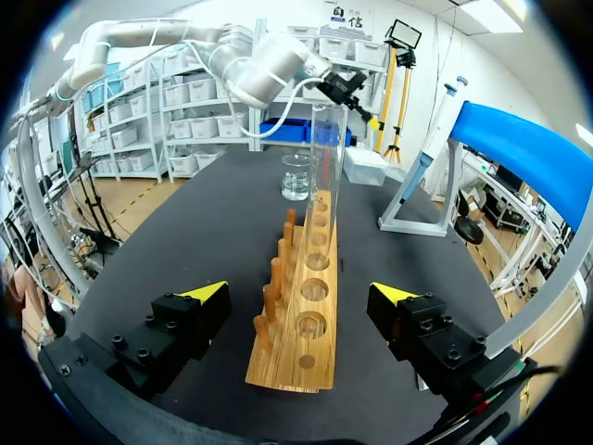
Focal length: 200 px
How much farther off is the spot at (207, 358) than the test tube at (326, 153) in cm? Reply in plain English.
Approximately 3.9 cm.
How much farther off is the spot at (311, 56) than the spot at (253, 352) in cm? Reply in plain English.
Approximately 20.1 cm.
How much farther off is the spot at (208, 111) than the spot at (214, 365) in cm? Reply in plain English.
Approximately 189.1 cm.
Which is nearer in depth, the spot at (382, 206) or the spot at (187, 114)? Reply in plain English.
The spot at (382, 206).
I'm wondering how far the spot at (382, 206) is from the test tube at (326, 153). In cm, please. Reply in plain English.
I get 35.9 cm.
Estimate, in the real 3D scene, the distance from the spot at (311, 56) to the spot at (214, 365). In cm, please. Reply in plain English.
Best guess: 58.6 cm.
